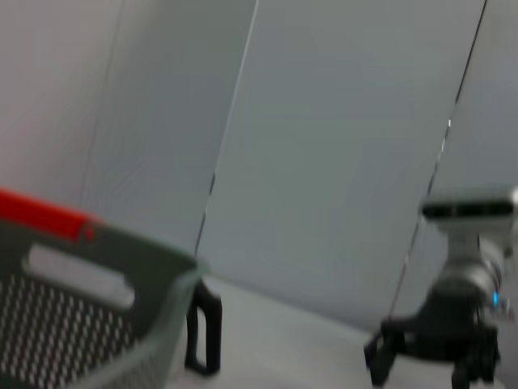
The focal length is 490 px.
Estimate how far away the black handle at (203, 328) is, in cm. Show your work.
True span ~ 3.9 cm
Endpoints: (188, 328), (221, 329)
Span in the image = sqrt((221 - 188)**2 + (329 - 328)**2) = 33 px
Depth = focal length * true span / span in the image = 490 * 3.9 / 33 = 57.9 cm
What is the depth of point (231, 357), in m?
0.648
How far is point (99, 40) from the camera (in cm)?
55.9
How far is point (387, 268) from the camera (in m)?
0.861
